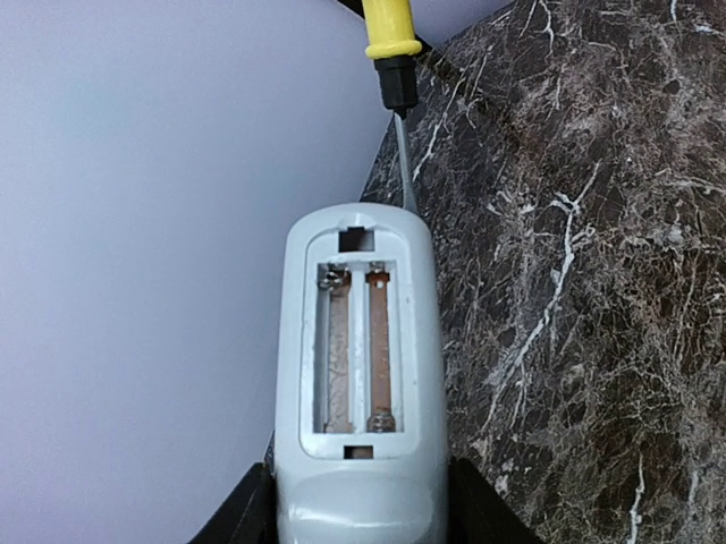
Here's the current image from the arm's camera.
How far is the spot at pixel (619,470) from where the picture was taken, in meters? 0.166 m
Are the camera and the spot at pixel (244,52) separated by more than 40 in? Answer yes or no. no
